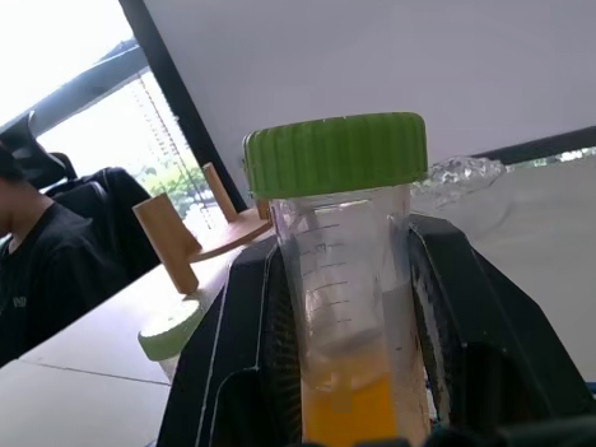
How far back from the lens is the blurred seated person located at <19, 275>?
105.2 cm
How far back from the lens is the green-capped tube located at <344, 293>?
8.9 cm
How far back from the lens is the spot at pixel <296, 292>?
9.2 cm
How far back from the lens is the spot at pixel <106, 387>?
51.4 cm
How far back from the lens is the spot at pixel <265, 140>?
8.1 cm
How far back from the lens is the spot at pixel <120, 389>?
49.9 cm
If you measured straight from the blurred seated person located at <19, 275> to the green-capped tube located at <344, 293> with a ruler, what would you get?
113.4 cm
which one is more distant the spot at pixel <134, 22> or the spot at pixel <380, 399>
the spot at pixel <134, 22>
